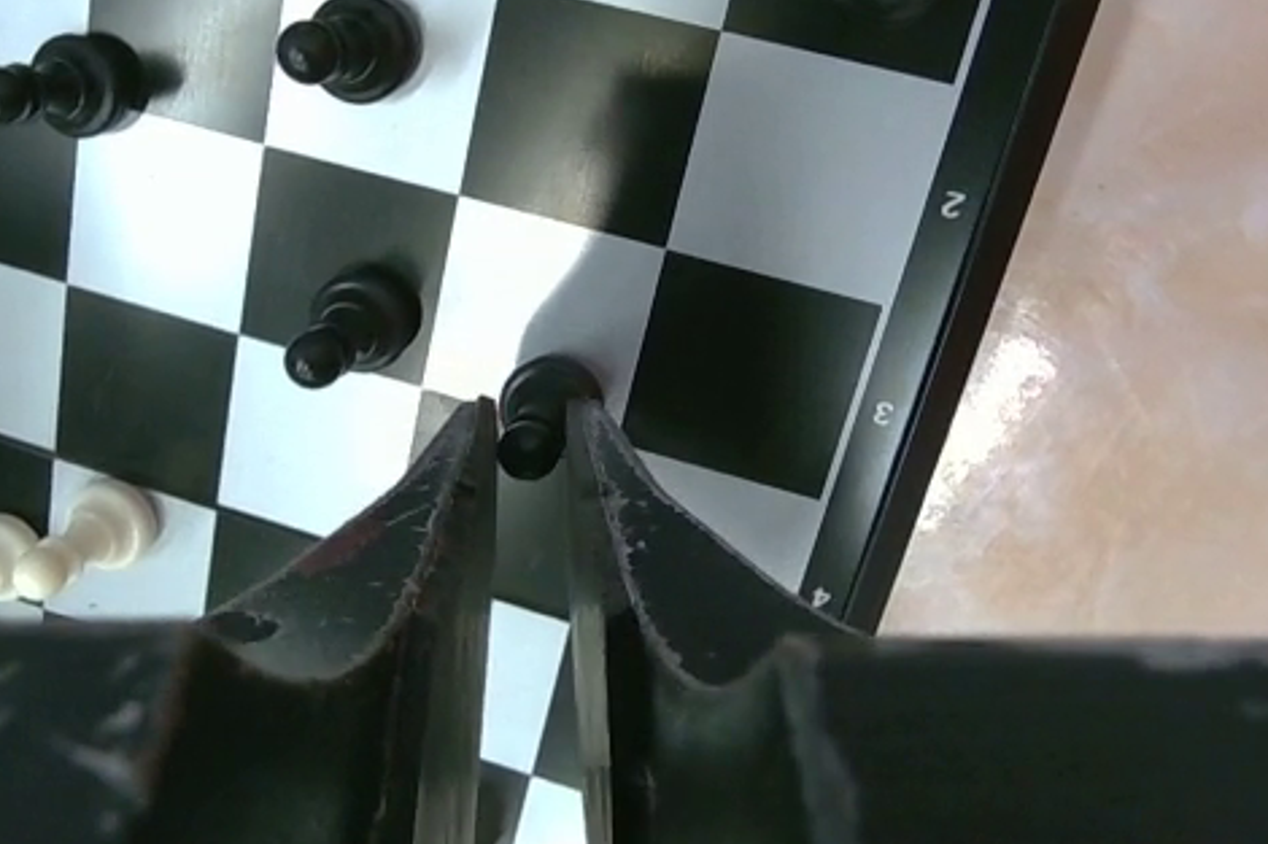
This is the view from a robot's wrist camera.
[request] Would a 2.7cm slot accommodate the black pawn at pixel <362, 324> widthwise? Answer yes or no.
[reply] Yes.
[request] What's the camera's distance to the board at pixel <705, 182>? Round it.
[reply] 15cm.
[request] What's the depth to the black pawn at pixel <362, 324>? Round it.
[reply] The depth is 16cm.
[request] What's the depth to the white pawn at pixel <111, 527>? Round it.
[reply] It's roughly 18cm from the lens.
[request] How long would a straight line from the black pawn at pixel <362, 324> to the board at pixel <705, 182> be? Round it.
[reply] Best guess: 5cm.
